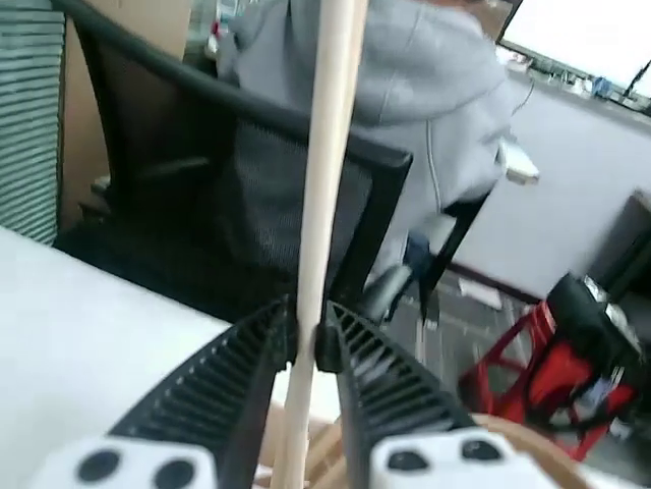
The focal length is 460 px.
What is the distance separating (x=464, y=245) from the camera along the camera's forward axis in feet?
7.39

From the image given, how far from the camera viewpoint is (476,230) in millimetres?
2208

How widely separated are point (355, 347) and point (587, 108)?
212.9 cm

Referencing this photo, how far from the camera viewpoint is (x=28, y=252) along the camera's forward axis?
41.7 centimetres

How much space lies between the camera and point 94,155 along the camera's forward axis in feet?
3.71

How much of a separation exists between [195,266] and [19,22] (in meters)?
0.55

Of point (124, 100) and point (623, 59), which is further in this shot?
point (623, 59)

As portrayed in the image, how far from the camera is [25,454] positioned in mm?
278

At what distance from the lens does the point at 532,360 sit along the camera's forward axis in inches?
50.90

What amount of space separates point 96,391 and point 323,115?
30.4 cm

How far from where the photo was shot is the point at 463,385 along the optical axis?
5.167ft

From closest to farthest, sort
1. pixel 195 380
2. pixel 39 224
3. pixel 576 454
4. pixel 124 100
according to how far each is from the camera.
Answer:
pixel 195 380, pixel 124 100, pixel 39 224, pixel 576 454

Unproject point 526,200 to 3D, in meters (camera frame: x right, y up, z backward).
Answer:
(0.878, 0.203, -2.090)

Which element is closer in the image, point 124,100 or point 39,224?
point 124,100

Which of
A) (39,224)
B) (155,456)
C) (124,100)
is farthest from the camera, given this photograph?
(39,224)

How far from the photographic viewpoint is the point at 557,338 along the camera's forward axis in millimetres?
1231

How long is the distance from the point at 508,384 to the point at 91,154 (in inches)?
56.96

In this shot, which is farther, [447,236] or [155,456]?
[447,236]

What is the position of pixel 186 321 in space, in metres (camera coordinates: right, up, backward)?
(-0.132, -0.069, -0.413)

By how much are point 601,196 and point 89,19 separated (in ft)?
6.79

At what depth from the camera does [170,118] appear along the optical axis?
0.60m

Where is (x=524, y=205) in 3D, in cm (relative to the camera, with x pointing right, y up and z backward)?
(87.4, 18.1, -210.4)

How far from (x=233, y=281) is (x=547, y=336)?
94.3 centimetres
